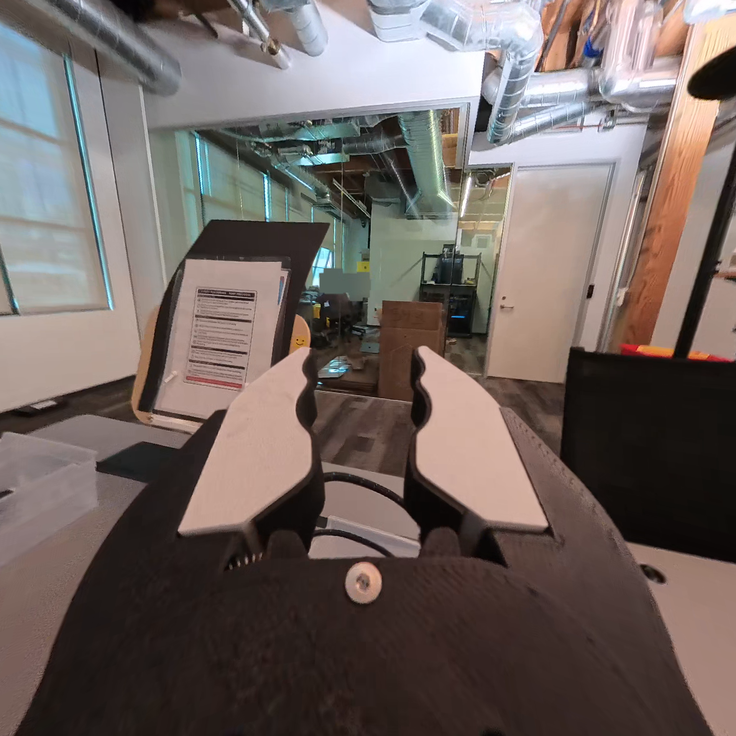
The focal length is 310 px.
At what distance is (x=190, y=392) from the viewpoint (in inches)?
21.92

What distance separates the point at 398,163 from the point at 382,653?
575.1 centimetres

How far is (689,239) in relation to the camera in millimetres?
3408

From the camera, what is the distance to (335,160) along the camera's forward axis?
4.21m

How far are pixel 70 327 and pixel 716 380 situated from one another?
3.94 metres

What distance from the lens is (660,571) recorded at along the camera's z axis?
500 millimetres

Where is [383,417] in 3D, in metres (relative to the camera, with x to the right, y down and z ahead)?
(0.137, 0.424, 2.655)

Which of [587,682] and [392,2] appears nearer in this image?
[587,682]

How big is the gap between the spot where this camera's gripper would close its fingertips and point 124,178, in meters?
3.99

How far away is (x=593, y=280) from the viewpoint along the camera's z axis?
3.38 m

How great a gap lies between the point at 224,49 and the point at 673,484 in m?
3.88

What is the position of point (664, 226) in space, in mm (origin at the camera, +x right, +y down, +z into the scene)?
(2026, -966, 2113)

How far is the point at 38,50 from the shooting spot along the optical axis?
2.38 meters

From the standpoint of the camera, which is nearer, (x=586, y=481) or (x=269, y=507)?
(x=269, y=507)

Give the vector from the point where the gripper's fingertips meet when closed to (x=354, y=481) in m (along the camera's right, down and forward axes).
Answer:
(-0.018, 0.165, 0.284)

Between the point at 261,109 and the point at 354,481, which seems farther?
the point at 261,109

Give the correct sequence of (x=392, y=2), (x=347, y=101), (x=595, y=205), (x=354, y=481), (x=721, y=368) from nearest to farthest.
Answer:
(x=354, y=481), (x=721, y=368), (x=392, y=2), (x=347, y=101), (x=595, y=205)

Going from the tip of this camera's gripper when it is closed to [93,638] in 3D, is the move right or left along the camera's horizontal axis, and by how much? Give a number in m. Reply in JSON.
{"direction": "left", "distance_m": 0.041}

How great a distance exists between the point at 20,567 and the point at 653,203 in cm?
331.1

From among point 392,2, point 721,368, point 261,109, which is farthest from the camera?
point 261,109

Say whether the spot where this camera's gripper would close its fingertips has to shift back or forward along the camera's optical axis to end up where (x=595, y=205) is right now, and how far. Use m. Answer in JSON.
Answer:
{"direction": "forward", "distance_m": 3.127}

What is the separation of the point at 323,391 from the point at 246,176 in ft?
12.67

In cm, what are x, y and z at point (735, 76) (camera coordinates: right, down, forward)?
(133.7, -105.9, 112.4)

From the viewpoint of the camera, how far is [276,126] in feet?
10.93

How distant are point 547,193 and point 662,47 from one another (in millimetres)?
1186

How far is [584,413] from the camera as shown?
0.69 meters

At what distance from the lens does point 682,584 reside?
0.48m
